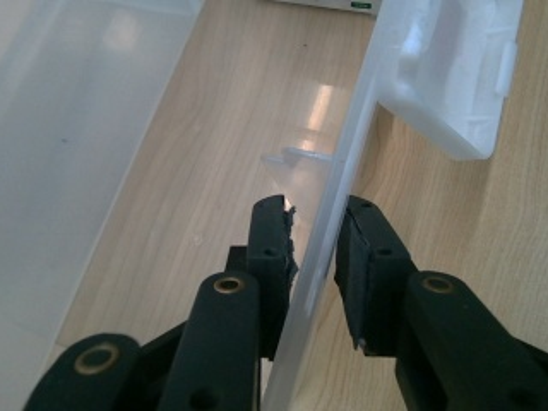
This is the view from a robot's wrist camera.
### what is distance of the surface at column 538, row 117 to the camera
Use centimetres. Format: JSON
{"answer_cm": 17.3}

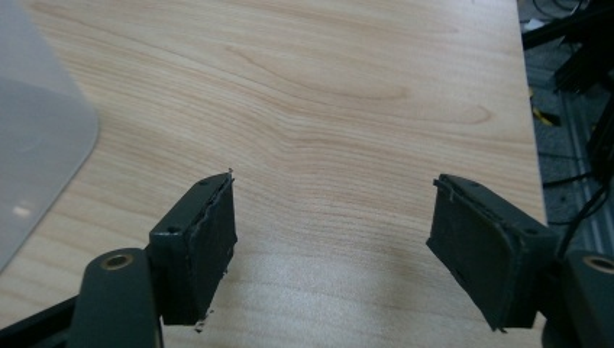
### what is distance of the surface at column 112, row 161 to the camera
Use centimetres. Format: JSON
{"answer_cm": 13.3}

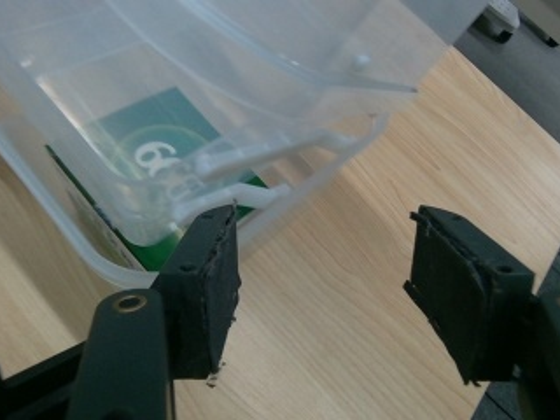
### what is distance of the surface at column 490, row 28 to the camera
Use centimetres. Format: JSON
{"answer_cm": 161.2}

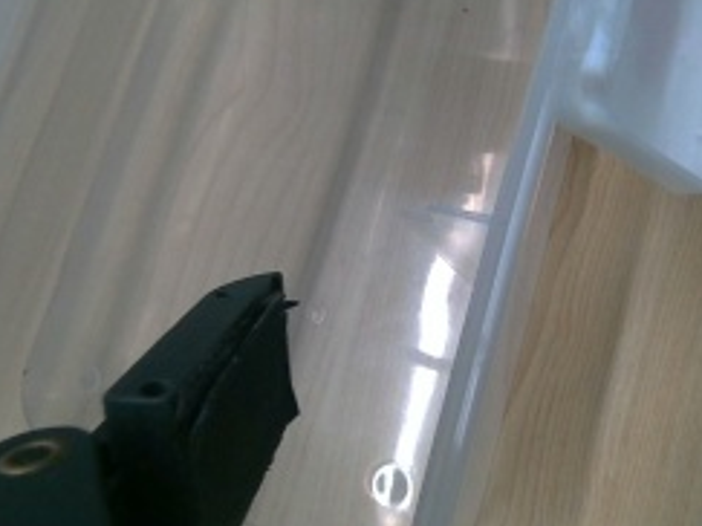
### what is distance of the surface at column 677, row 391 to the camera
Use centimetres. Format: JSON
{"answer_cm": 17.6}

